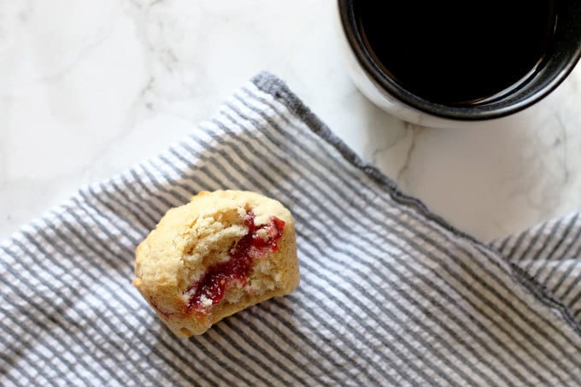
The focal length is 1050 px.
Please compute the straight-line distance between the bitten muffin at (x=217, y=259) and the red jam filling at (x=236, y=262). 0.7 centimeters
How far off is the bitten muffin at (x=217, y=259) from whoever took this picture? 39.2 centimeters
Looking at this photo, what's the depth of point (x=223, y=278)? 39.2 centimeters
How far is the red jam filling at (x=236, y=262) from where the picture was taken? 39.3 centimeters
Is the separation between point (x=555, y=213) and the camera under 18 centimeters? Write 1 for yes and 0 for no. 0
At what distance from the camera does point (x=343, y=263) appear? 42.3 centimeters
